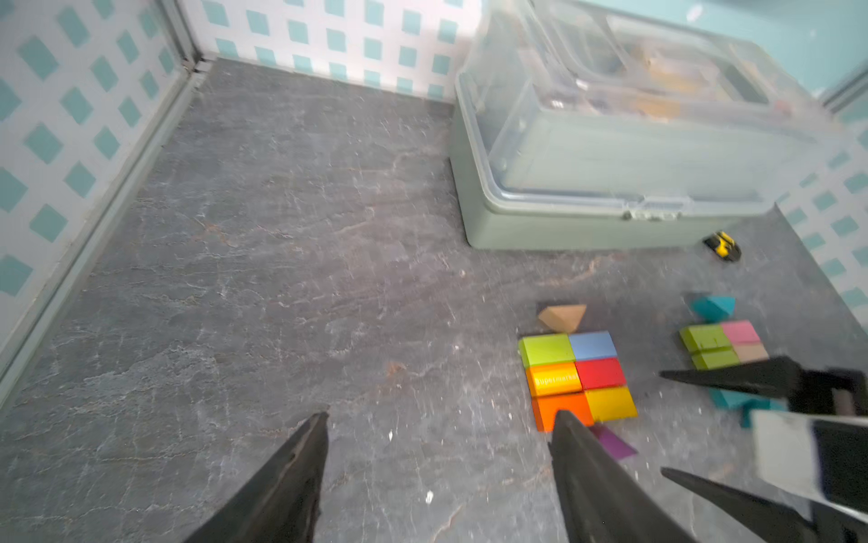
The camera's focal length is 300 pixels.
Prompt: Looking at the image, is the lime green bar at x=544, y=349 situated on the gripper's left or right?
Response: The lateral correction needed for the lime green bar at x=544, y=349 is to the right.

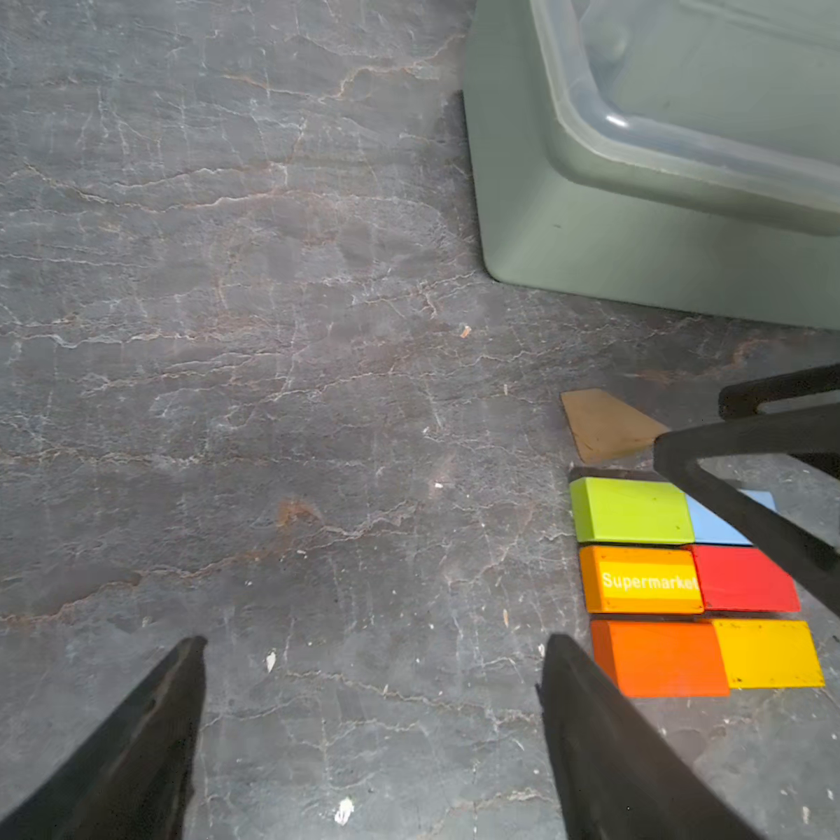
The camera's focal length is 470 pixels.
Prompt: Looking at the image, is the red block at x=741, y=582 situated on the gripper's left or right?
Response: The lateral correction needed for the red block at x=741, y=582 is to the right.

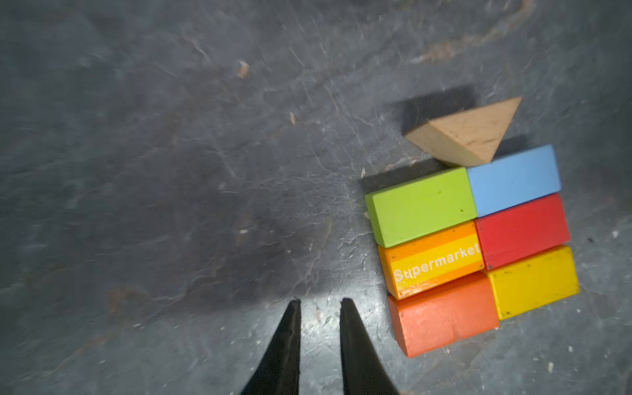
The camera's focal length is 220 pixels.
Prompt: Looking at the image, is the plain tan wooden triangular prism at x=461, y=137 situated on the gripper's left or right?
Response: The lateral correction needed for the plain tan wooden triangular prism at x=461, y=137 is to the right.

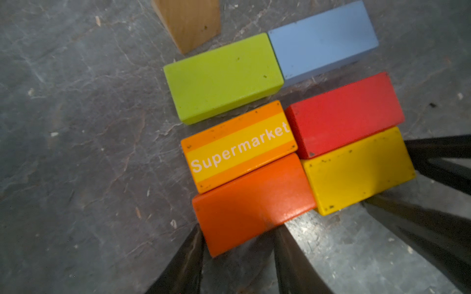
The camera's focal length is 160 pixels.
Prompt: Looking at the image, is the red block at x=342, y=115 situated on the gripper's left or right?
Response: The lateral correction needed for the red block at x=342, y=115 is to the right.

